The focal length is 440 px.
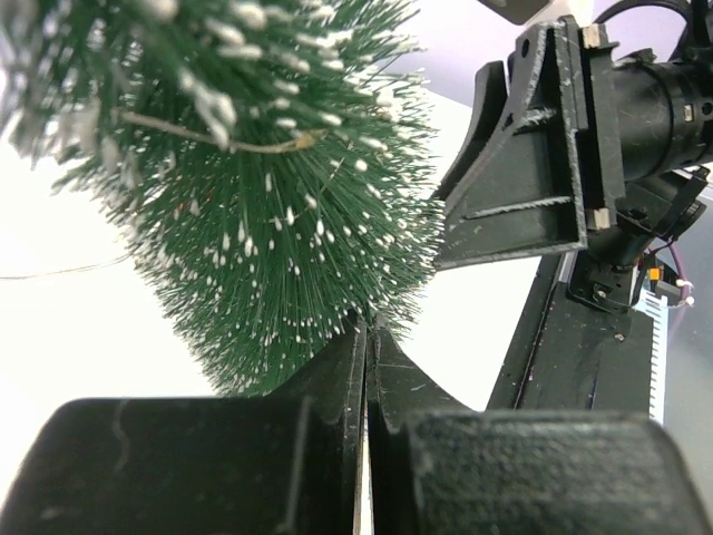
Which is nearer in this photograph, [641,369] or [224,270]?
[224,270]

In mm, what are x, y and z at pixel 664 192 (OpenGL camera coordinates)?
(308, 77, -438)

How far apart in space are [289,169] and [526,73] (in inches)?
5.55

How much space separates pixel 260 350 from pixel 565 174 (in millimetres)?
155

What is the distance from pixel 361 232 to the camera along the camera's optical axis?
0.387 ft

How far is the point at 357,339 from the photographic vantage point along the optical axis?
116 millimetres

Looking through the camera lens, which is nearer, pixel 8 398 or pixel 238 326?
pixel 238 326

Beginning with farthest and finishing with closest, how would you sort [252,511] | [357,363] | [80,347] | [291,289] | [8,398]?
[80,347]
[8,398]
[291,289]
[357,363]
[252,511]

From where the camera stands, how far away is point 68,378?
0.359 m

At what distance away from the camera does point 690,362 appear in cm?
46.7

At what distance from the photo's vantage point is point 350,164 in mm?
110

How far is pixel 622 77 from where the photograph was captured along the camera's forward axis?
0.209m

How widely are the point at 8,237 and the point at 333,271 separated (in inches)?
18.92

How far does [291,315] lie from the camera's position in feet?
0.414

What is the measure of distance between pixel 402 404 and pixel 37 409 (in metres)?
0.384

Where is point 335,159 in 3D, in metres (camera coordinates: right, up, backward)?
(-0.006, 0.027, -0.108)

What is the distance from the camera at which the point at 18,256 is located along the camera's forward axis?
429mm

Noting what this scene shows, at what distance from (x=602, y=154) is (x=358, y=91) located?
0.144 metres

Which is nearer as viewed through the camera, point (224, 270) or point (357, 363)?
point (357, 363)

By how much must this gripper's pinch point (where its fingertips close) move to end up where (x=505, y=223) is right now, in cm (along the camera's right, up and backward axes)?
(6.8, 4.1, -5.9)

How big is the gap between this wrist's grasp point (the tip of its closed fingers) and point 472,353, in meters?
0.316

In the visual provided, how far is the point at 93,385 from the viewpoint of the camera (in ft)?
1.176

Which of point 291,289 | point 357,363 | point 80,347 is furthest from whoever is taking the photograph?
point 80,347

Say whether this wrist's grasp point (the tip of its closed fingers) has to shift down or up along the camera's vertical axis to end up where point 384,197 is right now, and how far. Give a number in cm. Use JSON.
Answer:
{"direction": "up", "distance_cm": 3.9}

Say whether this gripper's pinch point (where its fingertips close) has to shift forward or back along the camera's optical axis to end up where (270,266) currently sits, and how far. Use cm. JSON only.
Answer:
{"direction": "back", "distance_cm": 2.9}

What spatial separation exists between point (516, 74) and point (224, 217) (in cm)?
15.9

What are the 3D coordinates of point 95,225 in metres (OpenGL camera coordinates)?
(-0.288, 0.046, -0.465)
